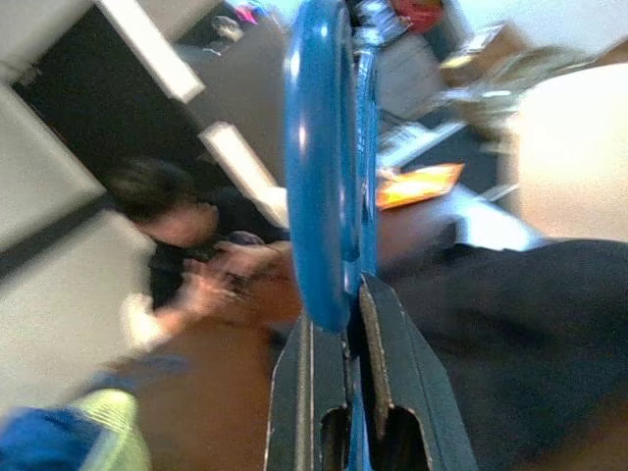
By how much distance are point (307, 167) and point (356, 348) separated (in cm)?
4.5

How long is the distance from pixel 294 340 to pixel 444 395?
29 mm

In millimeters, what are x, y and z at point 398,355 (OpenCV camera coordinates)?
(16, 24, 75)

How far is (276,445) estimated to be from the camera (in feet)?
0.204

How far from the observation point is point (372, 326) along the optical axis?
0.263ft

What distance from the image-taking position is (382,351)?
2.96 inches

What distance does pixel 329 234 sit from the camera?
0.064m

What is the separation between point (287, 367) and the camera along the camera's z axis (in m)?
0.075

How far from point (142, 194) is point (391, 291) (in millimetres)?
875

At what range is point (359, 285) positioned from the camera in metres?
0.093

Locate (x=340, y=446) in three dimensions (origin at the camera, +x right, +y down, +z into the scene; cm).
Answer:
(0.4, 3.6, 6.6)

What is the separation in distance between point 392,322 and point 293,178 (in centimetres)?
3.8

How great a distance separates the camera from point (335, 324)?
0.073 meters

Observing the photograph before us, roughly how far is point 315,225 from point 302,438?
0.110ft

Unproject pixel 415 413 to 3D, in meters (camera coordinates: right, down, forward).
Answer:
(0.017, 0.030, 0.064)

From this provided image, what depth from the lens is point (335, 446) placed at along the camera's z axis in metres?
0.065

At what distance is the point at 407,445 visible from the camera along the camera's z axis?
0.066 metres
